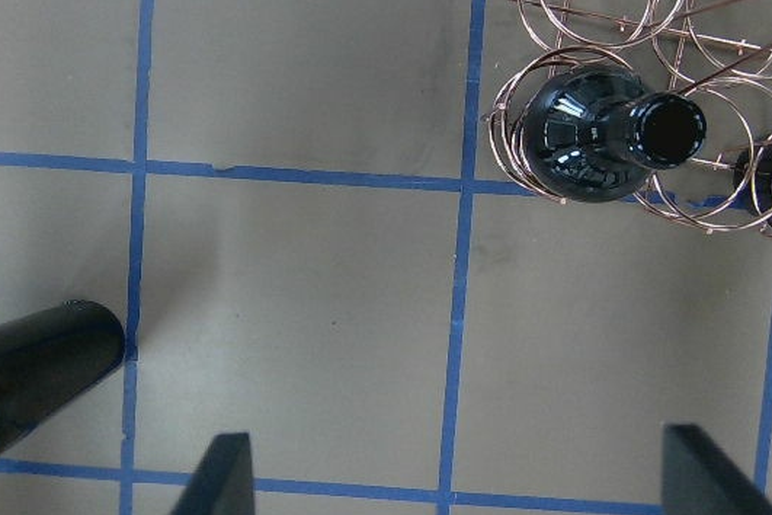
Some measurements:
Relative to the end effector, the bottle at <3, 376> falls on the left.
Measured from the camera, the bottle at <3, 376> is 37 cm away.
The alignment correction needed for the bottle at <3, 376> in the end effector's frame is 23 cm to the left and 6 cm down.
